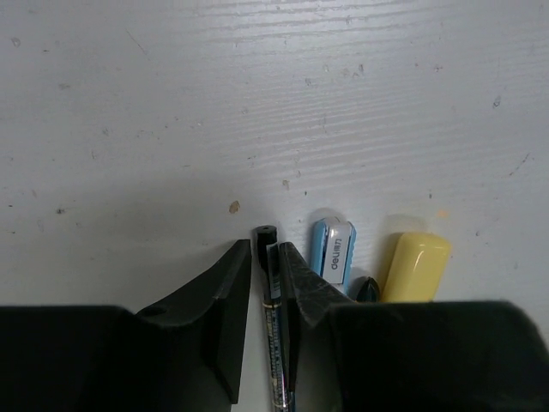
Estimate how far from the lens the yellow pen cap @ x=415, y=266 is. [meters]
0.151 m.
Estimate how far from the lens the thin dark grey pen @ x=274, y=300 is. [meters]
0.154 m.
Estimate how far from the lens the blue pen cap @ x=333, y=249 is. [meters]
0.149 m.
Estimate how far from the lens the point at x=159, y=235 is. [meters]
0.144 m.
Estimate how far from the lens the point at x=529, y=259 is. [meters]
0.180 m.
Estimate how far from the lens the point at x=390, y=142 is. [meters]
0.150 m.
